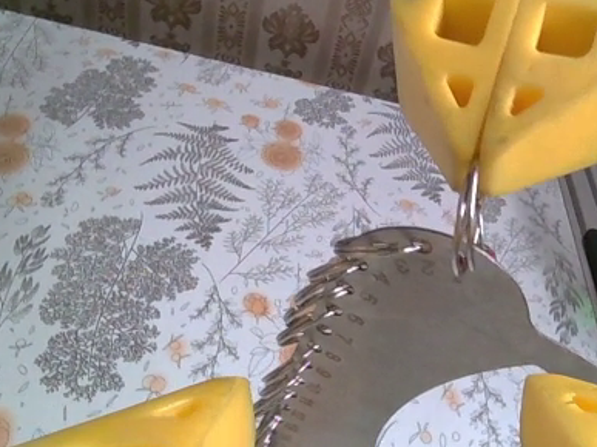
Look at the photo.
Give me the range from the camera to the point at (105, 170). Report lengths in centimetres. 54.5 cm
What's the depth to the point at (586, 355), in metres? 0.490 m
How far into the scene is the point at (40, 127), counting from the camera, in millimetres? 567 mm
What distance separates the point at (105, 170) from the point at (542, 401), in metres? 0.510 m
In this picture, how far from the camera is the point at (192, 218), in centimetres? 52.4 cm
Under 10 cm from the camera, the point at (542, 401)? yes
